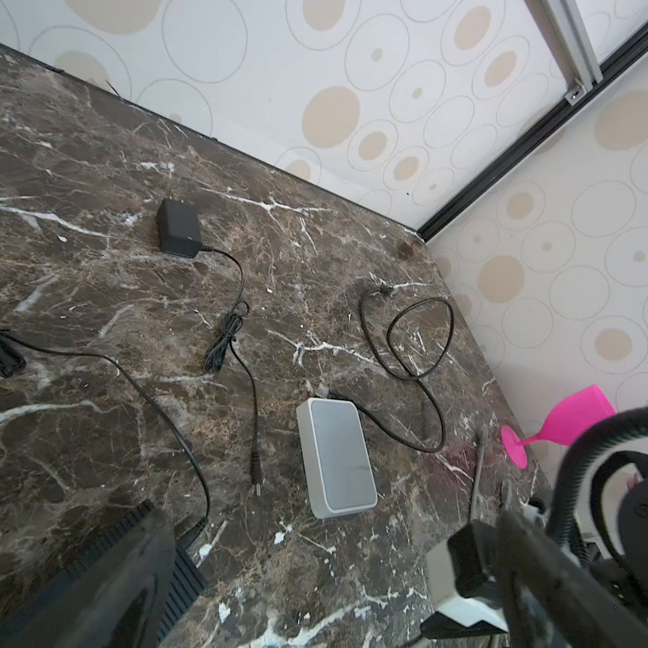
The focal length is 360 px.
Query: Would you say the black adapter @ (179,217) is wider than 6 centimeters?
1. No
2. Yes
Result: 1
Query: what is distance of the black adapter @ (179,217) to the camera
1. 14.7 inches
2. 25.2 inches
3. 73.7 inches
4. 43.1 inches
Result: 1
